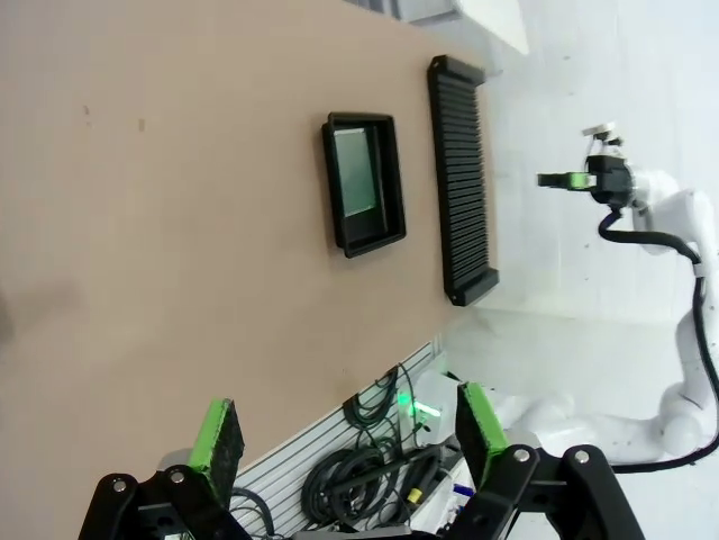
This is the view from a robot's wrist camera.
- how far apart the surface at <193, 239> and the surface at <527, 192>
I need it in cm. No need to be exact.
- It's about 172 cm.
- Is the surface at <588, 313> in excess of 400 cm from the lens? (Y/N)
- N
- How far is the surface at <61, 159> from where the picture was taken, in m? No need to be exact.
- About 0.27 m.
